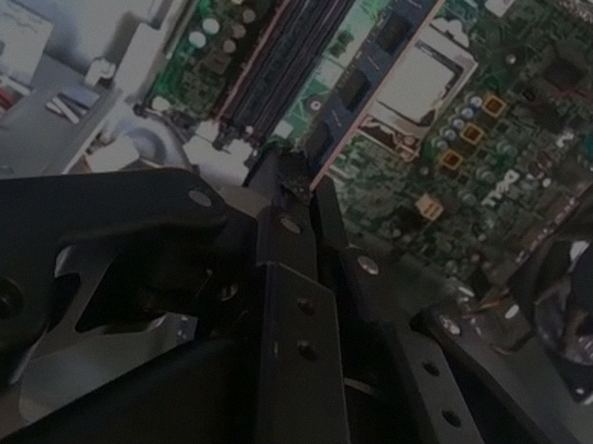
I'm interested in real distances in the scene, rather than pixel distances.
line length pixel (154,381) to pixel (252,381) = 1.2 cm
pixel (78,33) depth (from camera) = 32.3 cm
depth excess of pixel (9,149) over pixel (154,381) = 15.4 cm
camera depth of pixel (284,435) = 6.7 cm
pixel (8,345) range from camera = 6.4 cm
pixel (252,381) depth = 7.6 cm
